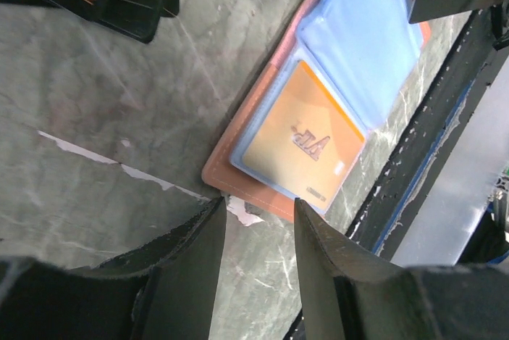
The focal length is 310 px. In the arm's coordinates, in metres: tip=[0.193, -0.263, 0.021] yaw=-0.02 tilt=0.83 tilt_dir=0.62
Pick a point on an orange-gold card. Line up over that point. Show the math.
Orange-gold card: pixel (307, 143)
Spot straight below the gripper: (247, 197)
Offset right in the picture: about 0.037 m
Offset up in the picture: about 0.021 m
Picture right, in the arm's axes = (cos(yaw), sin(yaw)) = (cos(-0.02), sin(-0.02)) = (1.000, -0.020)
Picture up, in the arm's axes = (-sin(yaw), cos(yaw)) = (0.020, 1.000)
Move = offset right * picture right + offset up * picture up = 0.037 * (1.000, -0.020) + 0.021 * (0.020, 1.000) = (0.037, 0.020) m
New position = tip + move = (0.193, -0.263) + (0.037, 0.020) = (0.230, -0.243) m
Distance to move = sqrt(0.037^2 + 0.020^2) = 0.042 m
Already lined up (within 0.02 m)? 0.042 >= 0.02, so no
